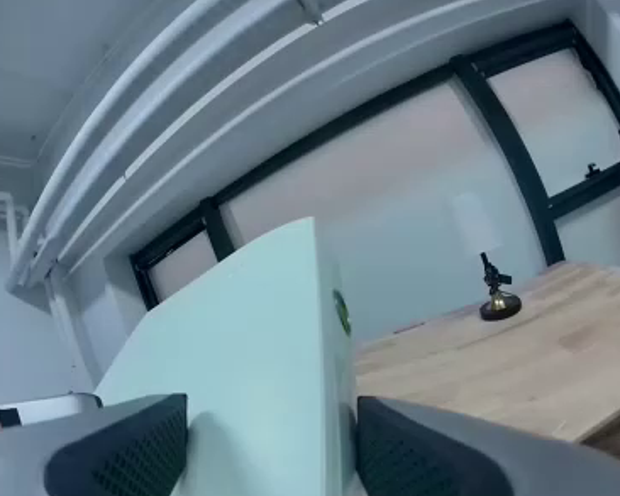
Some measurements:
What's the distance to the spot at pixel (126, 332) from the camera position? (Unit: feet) 4.8 ft.
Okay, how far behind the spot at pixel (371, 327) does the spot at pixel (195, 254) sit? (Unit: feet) 1.0 ft.
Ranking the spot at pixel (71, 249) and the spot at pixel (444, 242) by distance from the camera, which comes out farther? The spot at pixel (71, 249).
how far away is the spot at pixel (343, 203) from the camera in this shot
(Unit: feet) 4.4 ft.
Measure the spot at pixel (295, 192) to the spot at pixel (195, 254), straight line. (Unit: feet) 2.6 ft.
